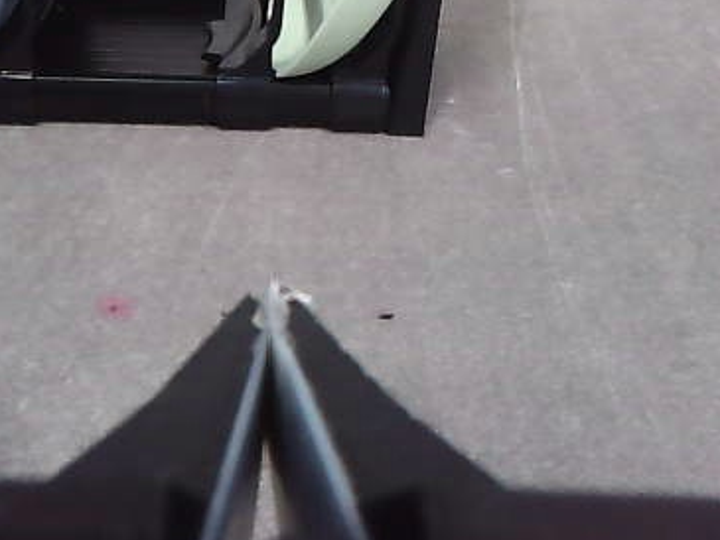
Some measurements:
Work out how far the gripper fingertips are from the rack at x=95, y=48.
A. 328 millimeters
B. 140 millimeters
C. 91 millimeters
D. 214 millimeters
A
